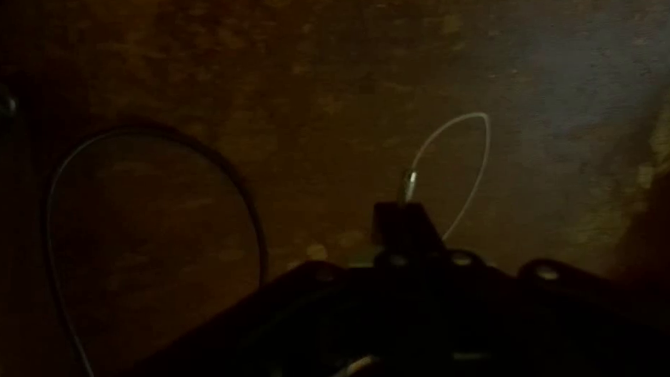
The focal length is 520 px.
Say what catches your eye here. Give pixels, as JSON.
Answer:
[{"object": "dark cord", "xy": [154, 129]}]

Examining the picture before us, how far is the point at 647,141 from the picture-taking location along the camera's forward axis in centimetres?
37.5

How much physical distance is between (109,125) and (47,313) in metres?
0.10

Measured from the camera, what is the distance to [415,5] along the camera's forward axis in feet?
0.94

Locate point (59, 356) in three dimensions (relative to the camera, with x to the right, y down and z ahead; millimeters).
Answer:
(-153, 93, 286)

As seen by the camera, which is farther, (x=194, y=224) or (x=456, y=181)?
(x=456, y=181)

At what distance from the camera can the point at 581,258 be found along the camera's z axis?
41.8cm

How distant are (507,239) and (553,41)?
146 mm

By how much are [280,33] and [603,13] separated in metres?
0.19

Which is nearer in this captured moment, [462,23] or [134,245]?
[462,23]

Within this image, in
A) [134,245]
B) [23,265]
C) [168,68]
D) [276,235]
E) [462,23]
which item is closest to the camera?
[23,265]

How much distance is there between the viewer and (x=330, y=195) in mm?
337

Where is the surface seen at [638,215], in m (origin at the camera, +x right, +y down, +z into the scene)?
(0.228, 0.020, 0.409)

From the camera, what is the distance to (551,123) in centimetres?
34.9

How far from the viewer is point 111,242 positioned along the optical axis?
314mm

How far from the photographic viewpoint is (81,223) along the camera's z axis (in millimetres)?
304

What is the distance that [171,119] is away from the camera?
286mm

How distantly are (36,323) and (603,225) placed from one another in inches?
15.04
